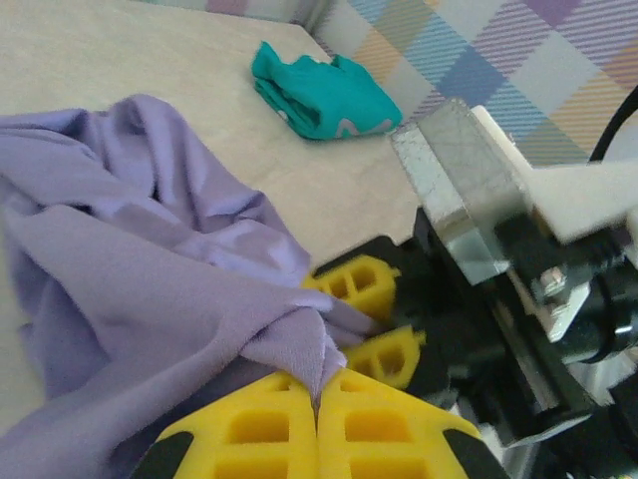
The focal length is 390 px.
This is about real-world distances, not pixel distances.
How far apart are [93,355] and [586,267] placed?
22.9 cm

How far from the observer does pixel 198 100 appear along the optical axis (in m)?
0.466

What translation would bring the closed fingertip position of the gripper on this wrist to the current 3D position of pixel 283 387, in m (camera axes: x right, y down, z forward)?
(-0.007, -0.005, -0.012)

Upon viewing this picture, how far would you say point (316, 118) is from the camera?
504 mm

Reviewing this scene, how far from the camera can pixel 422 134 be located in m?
0.108

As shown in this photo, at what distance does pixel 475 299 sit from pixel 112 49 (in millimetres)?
483

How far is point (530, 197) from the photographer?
0.295 feet

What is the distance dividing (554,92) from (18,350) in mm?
723

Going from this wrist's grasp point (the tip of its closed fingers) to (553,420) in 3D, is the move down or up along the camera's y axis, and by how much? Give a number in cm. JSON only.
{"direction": "down", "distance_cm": 2.1}

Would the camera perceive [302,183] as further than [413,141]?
Yes

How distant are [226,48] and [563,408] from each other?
599 mm

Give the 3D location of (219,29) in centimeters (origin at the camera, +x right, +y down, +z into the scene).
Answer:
(-14.3, -32.3, 59.5)

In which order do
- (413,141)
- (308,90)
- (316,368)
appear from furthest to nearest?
(308,90)
(413,141)
(316,368)

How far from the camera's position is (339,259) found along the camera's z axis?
0.172 meters

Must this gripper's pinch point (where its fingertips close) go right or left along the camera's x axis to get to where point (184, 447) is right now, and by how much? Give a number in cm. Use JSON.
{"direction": "left", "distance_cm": 2.0}

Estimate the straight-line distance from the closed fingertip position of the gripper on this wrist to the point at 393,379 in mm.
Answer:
54

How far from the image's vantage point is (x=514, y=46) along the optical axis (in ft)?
2.010

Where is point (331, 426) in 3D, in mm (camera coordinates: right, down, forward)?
(3, 31, 65)

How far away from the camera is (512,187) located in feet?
0.294

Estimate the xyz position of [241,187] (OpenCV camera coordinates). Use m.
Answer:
(-0.067, -0.051, 0.369)

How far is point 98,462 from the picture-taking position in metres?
0.114

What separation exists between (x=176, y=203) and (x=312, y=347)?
27.0 cm

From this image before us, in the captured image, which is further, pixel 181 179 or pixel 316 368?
pixel 181 179

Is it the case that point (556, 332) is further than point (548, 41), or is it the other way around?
point (548, 41)

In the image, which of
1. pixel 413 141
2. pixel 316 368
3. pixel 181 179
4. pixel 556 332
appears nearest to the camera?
pixel 316 368

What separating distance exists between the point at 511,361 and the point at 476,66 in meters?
0.652

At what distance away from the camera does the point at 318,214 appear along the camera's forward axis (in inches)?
17.76
